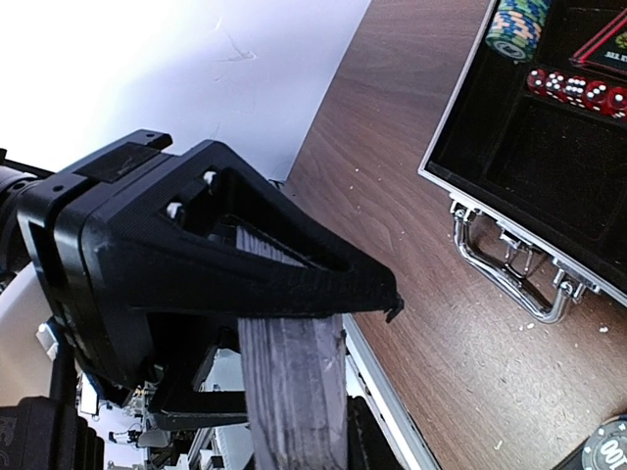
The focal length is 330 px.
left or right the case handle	right
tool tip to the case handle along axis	0.10 m
